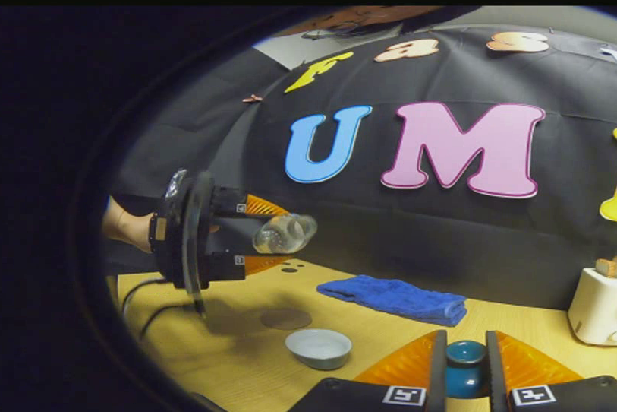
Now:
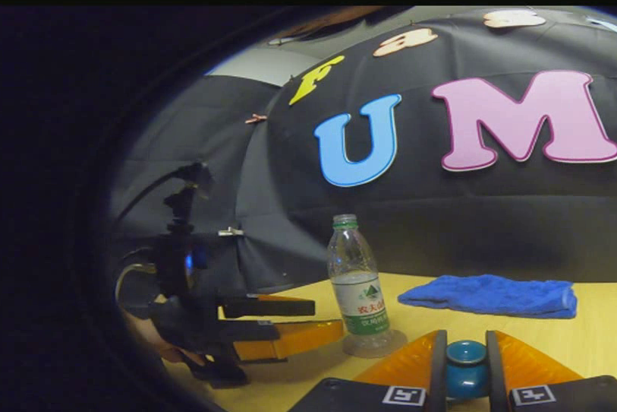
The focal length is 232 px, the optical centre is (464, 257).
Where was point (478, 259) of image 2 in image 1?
[391, 266]
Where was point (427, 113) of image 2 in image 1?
[386, 129]
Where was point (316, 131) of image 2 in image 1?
[293, 125]
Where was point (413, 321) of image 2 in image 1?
[321, 308]
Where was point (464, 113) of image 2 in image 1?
[414, 136]
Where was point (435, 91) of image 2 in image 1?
[400, 110]
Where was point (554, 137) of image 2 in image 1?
[481, 169]
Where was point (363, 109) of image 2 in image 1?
[337, 114]
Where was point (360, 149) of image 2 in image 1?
[321, 150]
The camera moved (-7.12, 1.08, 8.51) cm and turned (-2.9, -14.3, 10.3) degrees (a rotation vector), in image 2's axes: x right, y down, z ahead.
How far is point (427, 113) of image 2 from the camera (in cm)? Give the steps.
In image 1: (386, 129)
Lens distortion: too large to triangulate
Estimated depth ≈ 44.0 cm
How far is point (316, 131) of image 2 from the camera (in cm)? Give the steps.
In image 1: (293, 125)
Lens distortion: too large to triangulate
Estimated depth ≈ 51.4 cm
